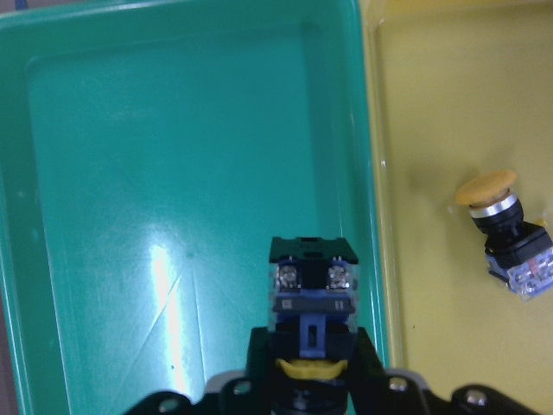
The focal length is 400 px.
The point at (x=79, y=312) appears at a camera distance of 0.289 m.
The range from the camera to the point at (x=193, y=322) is 0.286 m.
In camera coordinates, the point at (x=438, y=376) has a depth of 0.284 m.
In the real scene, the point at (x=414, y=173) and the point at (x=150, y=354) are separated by 0.226 m, point to point.
